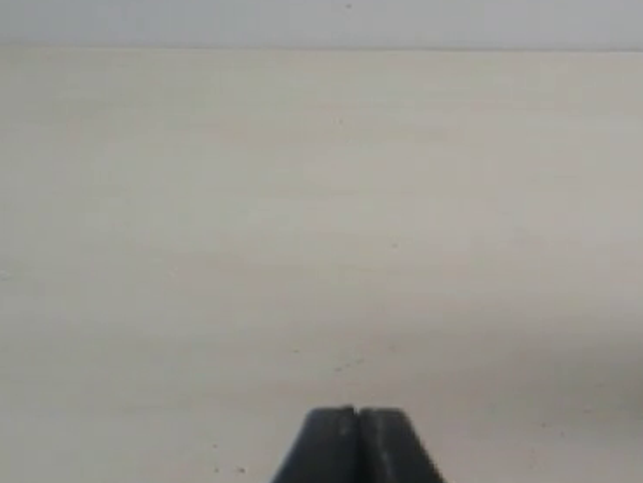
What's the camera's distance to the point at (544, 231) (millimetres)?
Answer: 461
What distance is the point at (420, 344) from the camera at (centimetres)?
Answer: 39.2
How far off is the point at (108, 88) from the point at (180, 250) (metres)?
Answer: 0.214
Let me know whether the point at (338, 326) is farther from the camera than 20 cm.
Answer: Yep
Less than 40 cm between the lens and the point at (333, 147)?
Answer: Nope
